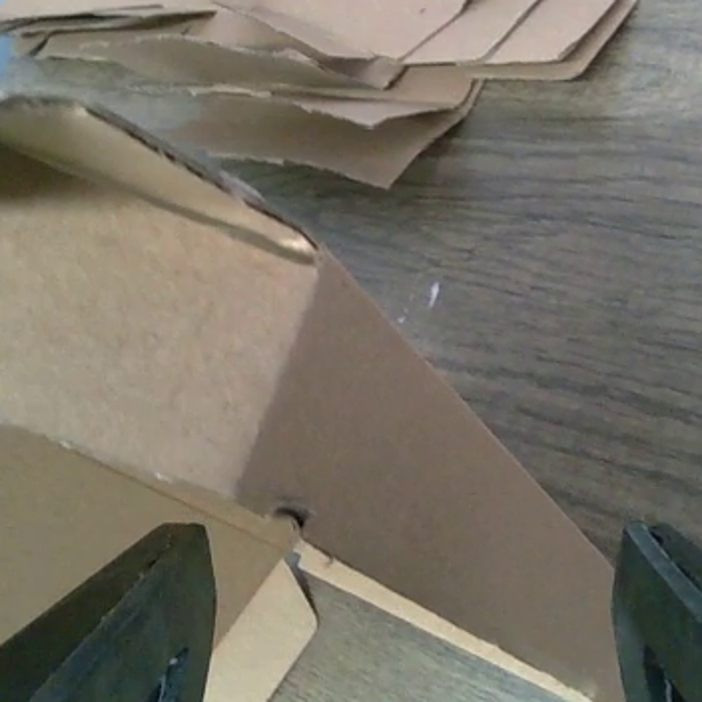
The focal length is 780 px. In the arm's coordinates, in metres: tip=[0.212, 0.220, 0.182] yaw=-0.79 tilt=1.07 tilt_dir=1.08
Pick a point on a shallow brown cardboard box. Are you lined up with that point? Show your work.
Shallow brown cardboard box: pixel (82, 290)
Going straight down, the gripper lands at: (414, 569)
Error right in the picture ~ -0.011 m
Error up in the picture ~ 0.018 m
Picture right, in the arm's axes = (cos(yaw), sin(yaw)) = (cos(-0.79), sin(-0.79)) = (0.704, -0.710)
Picture up, in the arm's axes = (-sin(yaw), cos(yaw)) = (0.710, 0.704)
Move = error right * picture right + error up * picture up = -0.011 * (0.704, -0.710) + 0.018 * (0.710, 0.704) = (0.005, 0.020) m
Target = tip + move = (0.212, 0.220) + (0.005, 0.020) = (0.217, 0.240) m
Distance to move = sqrt(0.005**2 + 0.020**2) = 0.021 m
Lined up (within 0.02 m)? 0.021 >= 0.02, so no
